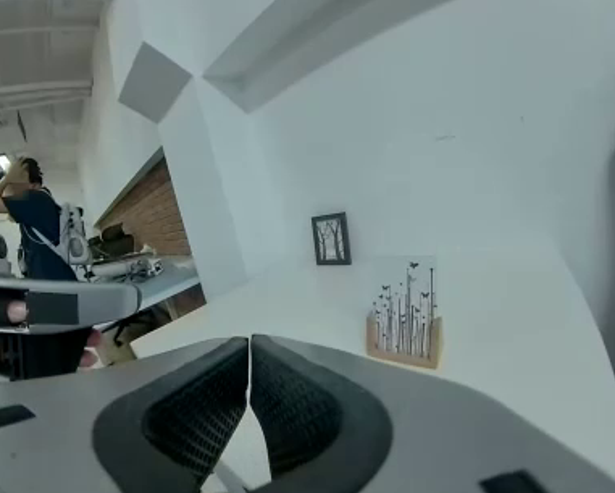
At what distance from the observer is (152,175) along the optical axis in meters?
1.541

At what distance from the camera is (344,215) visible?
72.2 centimetres

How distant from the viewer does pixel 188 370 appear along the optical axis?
7.1cm

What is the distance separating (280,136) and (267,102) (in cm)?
13.1

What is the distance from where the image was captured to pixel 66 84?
4.794 ft

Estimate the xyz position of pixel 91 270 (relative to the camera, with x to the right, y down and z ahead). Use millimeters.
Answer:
(-1274, 185, 1112)

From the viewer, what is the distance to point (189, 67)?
0.617 metres

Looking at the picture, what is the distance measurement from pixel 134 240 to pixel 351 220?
249.9 cm

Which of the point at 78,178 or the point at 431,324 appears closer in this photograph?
the point at 431,324

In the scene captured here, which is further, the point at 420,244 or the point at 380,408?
the point at 420,244

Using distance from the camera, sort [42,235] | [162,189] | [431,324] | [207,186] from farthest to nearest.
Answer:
[162,189] > [42,235] > [207,186] > [431,324]

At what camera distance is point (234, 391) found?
9.2 cm

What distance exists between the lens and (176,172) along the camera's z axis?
892 millimetres

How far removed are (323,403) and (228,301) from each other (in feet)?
2.088

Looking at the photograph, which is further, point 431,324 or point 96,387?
point 431,324

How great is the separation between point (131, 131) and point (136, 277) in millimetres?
1014

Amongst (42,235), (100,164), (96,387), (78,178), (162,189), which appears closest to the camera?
(96,387)

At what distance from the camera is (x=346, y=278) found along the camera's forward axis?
65.0cm

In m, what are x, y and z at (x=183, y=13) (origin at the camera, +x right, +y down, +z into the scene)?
(-0.408, -0.844, 0.573)

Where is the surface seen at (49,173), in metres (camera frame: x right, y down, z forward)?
(-4.720, -1.253, 2.820)

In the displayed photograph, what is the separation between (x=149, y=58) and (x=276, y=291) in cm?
86.1

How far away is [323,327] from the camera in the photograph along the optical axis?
0.463 meters

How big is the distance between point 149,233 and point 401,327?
223.2 centimetres
